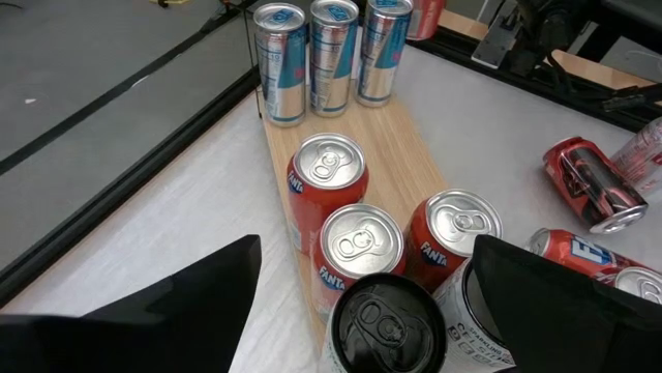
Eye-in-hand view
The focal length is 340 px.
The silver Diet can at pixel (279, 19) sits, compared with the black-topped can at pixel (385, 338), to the left in the photo.
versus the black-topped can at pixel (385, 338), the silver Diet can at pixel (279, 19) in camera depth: farther
